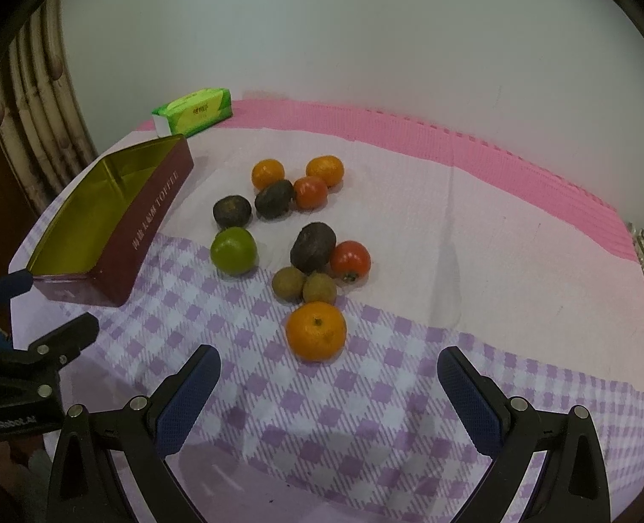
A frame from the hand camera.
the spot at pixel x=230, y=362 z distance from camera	6.3 inches
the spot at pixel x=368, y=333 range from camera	6.9 inches
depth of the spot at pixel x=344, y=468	4.7 inches
